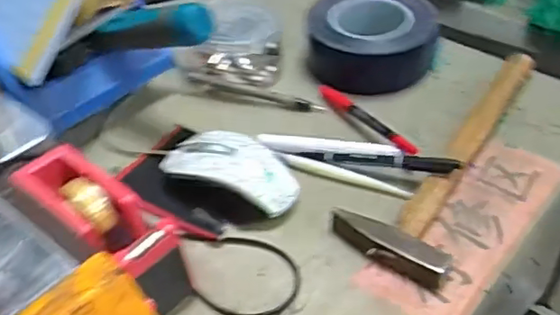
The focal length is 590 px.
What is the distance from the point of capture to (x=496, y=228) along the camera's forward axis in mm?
458

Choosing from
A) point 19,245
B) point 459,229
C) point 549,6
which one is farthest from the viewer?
point 549,6

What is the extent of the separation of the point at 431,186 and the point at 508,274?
88 millimetres

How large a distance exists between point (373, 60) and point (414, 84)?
0.053 metres

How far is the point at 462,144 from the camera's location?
51.6 centimetres

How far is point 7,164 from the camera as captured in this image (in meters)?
0.413

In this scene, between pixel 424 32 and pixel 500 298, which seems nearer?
pixel 500 298

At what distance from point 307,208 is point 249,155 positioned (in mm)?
64

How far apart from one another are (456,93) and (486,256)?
206mm

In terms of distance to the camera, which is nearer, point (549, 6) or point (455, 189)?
point (455, 189)

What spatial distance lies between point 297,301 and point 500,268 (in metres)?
0.150

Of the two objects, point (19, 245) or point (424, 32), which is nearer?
point (19, 245)

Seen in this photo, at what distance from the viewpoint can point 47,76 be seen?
1.610 ft

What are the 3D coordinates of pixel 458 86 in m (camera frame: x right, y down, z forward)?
(0.180, -0.071, 0.595)

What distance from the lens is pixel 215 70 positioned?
1.988ft

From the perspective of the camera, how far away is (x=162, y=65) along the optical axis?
22.97 inches

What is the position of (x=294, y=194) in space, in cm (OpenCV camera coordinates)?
(1.2, 3.0, 46.7)

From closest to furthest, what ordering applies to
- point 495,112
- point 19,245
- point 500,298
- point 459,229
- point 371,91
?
point 19,245 < point 500,298 < point 459,229 < point 495,112 < point 371,91

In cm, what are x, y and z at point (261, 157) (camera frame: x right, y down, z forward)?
(-1.5, 0.0, 47.3)

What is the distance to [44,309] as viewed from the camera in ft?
1.044

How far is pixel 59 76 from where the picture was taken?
50.9 cm

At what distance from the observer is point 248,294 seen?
42.0cm

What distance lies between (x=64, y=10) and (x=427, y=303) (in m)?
0.355
